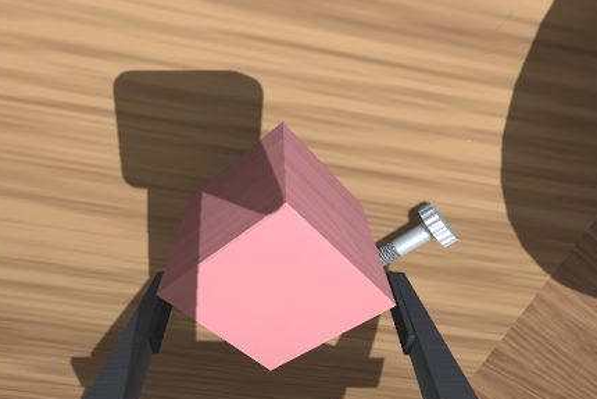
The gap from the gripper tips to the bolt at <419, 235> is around 50 mm.
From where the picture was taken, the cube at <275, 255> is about 81 mm away.
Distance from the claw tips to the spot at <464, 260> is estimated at 71 mm.
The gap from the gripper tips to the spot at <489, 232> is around 77 mm.
